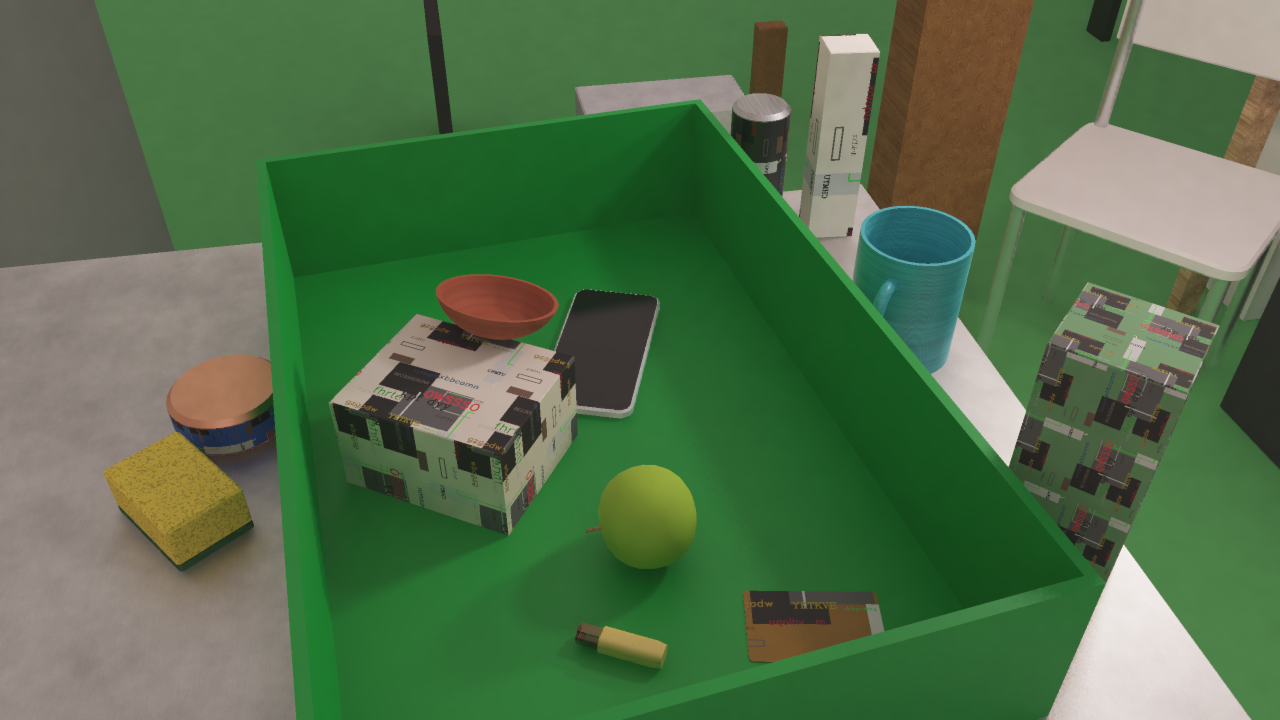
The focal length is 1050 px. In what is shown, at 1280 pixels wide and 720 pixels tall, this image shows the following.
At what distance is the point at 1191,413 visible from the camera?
7.270 feet

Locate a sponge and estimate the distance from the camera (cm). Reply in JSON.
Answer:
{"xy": [179, 500], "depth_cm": 69.1}

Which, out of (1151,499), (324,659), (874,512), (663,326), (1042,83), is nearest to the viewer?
(324,659)

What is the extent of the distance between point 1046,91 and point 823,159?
9.317ft

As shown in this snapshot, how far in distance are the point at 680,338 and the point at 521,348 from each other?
7.13 inches

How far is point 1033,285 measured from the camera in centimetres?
258.3

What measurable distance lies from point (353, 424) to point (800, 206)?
521mm

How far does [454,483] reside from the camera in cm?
70.4

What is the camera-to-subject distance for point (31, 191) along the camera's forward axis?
61.44 inches

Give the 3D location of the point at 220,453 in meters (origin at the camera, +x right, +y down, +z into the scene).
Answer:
(-0.309, 0.069, 0.773)

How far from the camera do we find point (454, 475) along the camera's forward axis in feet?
2.293

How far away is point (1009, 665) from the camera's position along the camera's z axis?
560mm

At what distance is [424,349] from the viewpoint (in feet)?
2.464

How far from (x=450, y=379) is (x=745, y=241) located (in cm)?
31.8

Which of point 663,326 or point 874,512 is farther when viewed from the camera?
point 663,326

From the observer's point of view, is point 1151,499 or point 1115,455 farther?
point 1151,499

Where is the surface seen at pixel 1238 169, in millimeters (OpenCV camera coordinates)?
(1194, -380, 2095)

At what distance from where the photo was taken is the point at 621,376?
2.744ft

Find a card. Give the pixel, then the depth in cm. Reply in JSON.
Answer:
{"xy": [806, 621], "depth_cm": 66.1}
